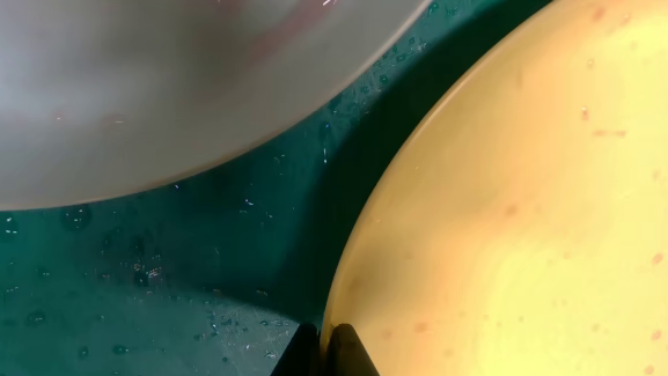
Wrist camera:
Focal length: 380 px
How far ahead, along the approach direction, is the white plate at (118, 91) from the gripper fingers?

Around 11 mm to go.

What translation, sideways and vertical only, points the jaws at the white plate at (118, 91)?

42 mm left and 60 mm up should do it.

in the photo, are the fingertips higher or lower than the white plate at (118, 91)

The fingertips are lower in the photo.

